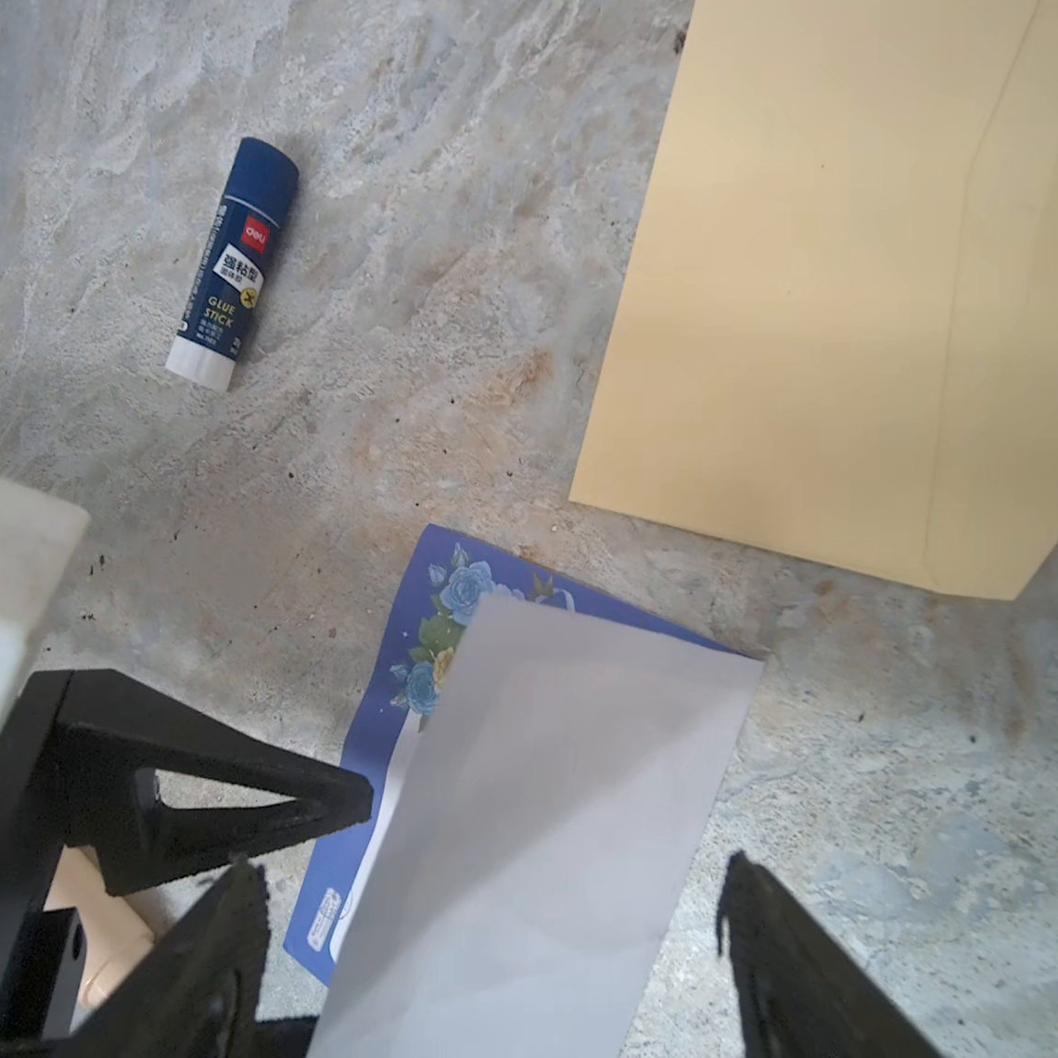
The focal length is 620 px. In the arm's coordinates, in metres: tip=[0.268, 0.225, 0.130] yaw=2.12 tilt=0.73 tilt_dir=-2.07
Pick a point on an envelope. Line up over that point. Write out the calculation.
Envelope: at (990, 163)
Spot straight below the gripper: (636, 764)
Gap right in the image ≈ 0.107 m
Gap up in the image ≈ 0.162 m
Image right, in the arm's axes = (cos(yaw), sin(yaw)) = (cos(2.12), sin(2.12)) = (-0.522, 0.853)
Image up, in the arm's axes = (-sin(yaw), cos(yaw)) = (-0.853, -0.522)
Move = gap right · image right + gap up · image up = 0.107 · (-0.522, 0.853) + 0.162 · (-0.853, -0.522) = (-0.194, 0.007) m
Goal = tip + move = (0.268, 0.225) + (-0.194, 0.007) = (0.074, 0.232) m
Length of the move = √((-0.194)² + 0.007²) = 0.194 m
Already lined up (within 0.02 m)? 0.194 ≥ 0.02, so no
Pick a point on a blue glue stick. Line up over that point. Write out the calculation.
Blue glue stick: at (261, 179)
Spot straight below the gripper: (636, 764)
Gap right in the image ≈ -0.141 m
Gap up in the image ≈ 0.216 m
Image right, in the arm's axes = (cos(yaw), sin(yaw)) = (cos(2.12), sin(2.12)) = (-0.522, 0.853)
Image up, in the arm's axes = (-sin(yaw), cos(yaw)) = (-0.853, -0.522)
Move = gap right · image right + gap up · image up = -0.141 · (-0.522, 0.853) + 0.216 · (-0.853, -0.522) = (-0.111, -0.233) m
Goal = tip + move = (0.268, 0.225) + (-0.111, -0.233) = (0.157, -0.008) m
Length of the move = √((-0.111)² + (-0.233)²) = 0.258 m
Already lined up (within 0.02 m)? 0.258 ≥ 0.02, so no
